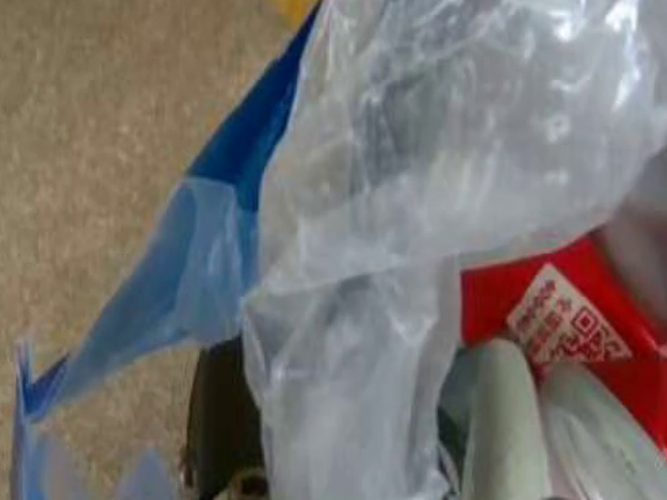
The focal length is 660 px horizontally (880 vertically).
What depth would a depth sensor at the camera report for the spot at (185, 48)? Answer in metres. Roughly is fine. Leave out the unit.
0.55
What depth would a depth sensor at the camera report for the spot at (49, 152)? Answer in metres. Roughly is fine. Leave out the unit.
0.48
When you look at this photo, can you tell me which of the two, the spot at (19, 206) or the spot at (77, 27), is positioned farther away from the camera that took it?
spot at (77, 27)
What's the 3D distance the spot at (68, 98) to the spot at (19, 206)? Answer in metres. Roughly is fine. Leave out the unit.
0.08
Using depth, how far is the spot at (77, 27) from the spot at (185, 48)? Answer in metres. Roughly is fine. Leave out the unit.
0.09
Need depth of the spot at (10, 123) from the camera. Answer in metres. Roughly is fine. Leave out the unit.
0.48
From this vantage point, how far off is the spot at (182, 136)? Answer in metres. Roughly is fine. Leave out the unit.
0.52
